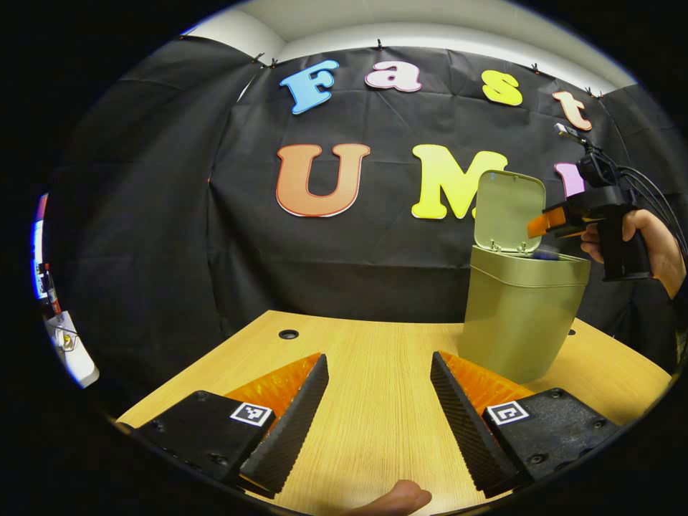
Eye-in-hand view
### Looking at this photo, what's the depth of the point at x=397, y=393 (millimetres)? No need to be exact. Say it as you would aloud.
Three hundred nine millimetres

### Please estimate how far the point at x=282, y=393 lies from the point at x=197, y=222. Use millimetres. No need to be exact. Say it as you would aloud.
Seven hundred thirty-eight millimetres

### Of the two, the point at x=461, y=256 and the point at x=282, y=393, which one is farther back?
The point at x=461, y=256

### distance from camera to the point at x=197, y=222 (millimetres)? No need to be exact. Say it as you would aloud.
Six hundred thirty-six millimetres

